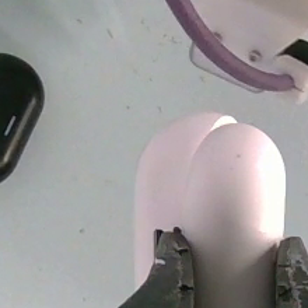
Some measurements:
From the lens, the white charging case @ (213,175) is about 133 mm away.
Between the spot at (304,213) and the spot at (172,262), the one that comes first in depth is the spot at (172,262).
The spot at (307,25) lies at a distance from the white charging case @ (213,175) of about 159 mm.
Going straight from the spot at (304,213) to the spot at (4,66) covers 216 mm.
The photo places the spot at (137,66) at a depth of 355 mm.
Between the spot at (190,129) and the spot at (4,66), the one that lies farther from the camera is the spot at (4,66).
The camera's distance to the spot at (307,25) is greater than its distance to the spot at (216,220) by 137 mm.
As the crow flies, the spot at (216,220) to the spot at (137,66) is 234 mm.
